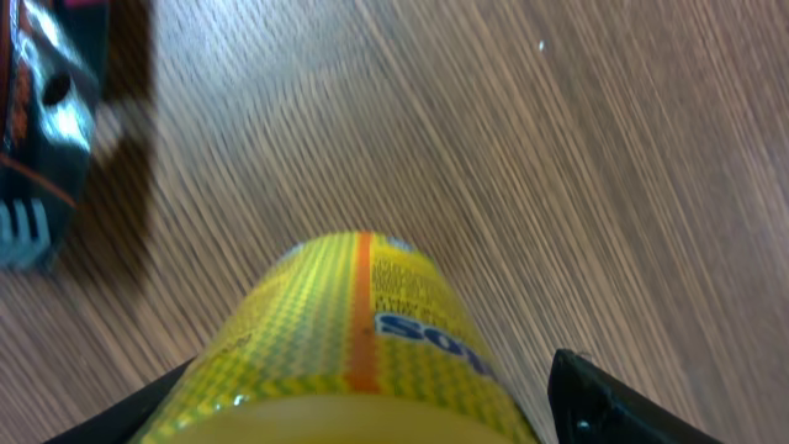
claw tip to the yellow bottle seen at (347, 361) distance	0.041m
